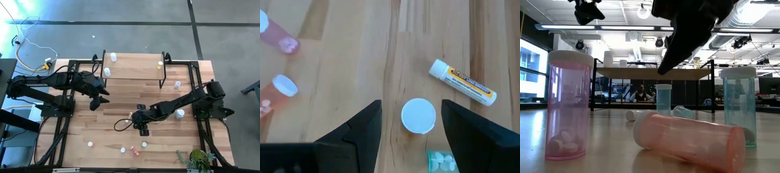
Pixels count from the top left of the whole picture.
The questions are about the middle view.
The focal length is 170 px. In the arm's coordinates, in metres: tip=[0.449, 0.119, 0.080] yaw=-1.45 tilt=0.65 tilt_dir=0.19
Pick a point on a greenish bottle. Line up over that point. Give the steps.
Greenish bottle: pixel (442, 161)
Going straight down, the gripper lands at: (413, 109)
Error right in the image ≈ 0.030 m
Error up in the image ≈ -0.046 m
Image right, in the arm's axes = (cos(yaw), sin(yaw)) = (cos(-1.45), sin(-1.45)) = (0.121, -0.993)
Image up, in the arm's axes = (-sin(yaw), cos(yaw)) = (0.993, 0.121)
Move = error right * image right + error up * image up = 0.030 * (0.121, -0.993) + (-0.046) * (0.993, 0.121) = (-0.042, -0.035) m
Target = tip + move = (0.449, 0.119) + (-0.042, -0.035) = (0.407, 0.084) m
Length of the move = sqrt((-0.042)^2 + (-0.035)^2) = 0.055 m
Lined up already (within 0.02 m)? 0.055 >= 0.02, so no
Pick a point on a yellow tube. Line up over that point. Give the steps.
Yellow tube: pixel (465, 82)
Going straight down, the gripper lands at: (413, 109)
Error right in the image ≈ 0.055 m
Error up in the image ≈ 0.033 m
Image right, in the arm's axes = (cos(yaw), sin(yaw)) = (cos(-1.45), sin(-1.45)) = (0.121, -0.993)
Image up, in the arm's axes = (-sin(yaw), cos(yaw)) = (0.993, 0.121)
Move = error right * image right + error up * image up = 0.055 * (0.121, -0.993) + 0.033 * (0.993, 0.121) = (0.039, -0.051) m
Target = tip + move = (0.449, 0.119) + (0.039, -0.051) = (0.488, 0.068) m
Length of the move = sqrt(0.039^2 + (-0.051)^2) = 0.064 m
Lined up already (within 0.02 m)? 0.064 >= 0.02, so no
